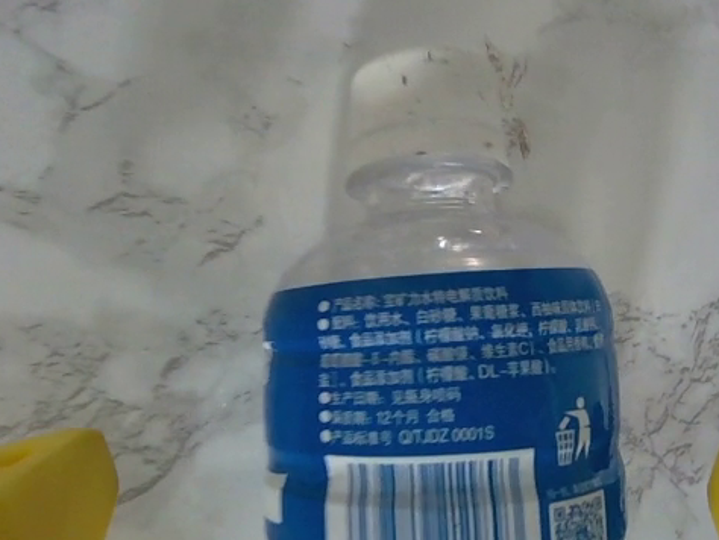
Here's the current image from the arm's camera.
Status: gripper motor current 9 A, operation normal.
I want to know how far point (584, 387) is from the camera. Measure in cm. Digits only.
8.6
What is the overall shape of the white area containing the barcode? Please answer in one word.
Rectangular
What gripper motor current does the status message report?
The reported gripper motor current is 9 A.
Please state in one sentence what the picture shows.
The picture shows a clear plastic bottle with a white cap and a blue label bearing Chinese text and a barcode, set against a pale marbled surface, with yellow gripper tips at the edges.
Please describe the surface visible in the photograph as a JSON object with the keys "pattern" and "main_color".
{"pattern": "marbled", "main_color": "white"}
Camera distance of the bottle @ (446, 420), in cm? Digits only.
8.0
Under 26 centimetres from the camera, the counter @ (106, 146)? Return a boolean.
True
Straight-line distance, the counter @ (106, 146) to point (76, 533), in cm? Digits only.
7.6
